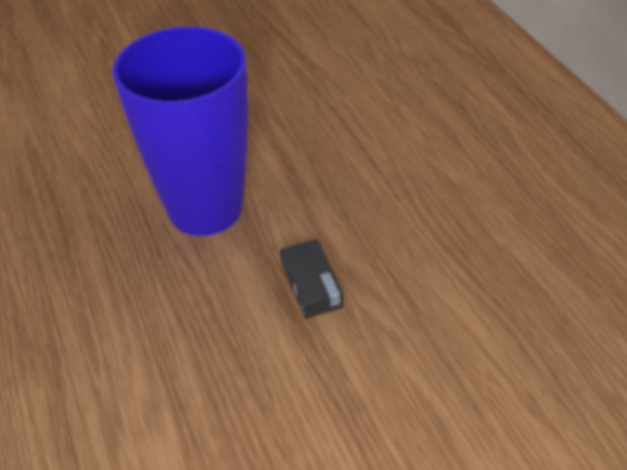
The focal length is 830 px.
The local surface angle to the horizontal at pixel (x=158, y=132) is 86 degrees.
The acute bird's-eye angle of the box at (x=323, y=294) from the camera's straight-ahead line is 17 degrees.
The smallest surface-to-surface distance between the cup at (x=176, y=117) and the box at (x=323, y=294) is 59 millimetres.
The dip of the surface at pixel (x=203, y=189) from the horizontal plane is 83 degrees.
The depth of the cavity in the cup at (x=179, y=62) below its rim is 155 millimetres.
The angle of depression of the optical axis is 47 degrees.
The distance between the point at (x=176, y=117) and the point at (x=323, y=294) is 175 millimetres.
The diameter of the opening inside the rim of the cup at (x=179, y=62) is 93 millimetres.
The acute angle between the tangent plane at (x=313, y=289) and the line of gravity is 90 degrees.
